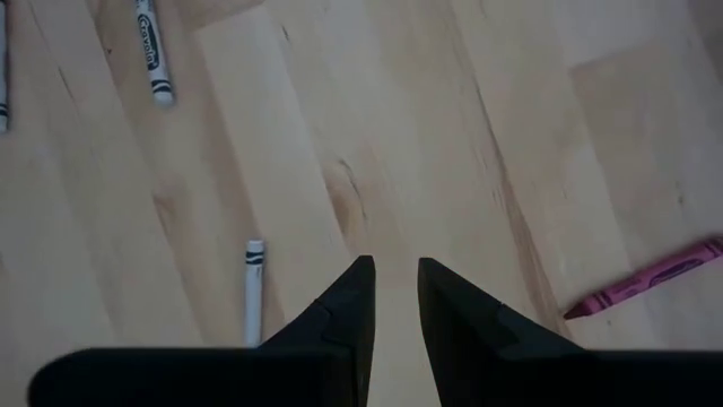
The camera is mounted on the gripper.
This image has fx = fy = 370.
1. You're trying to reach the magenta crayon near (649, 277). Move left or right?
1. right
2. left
1
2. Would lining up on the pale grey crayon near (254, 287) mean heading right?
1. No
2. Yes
1
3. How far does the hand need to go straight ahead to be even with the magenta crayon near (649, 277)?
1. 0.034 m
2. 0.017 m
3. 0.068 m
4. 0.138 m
3
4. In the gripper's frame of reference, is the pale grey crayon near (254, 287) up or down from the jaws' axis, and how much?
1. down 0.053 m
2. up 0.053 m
1
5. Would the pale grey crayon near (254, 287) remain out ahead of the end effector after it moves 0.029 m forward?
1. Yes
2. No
1
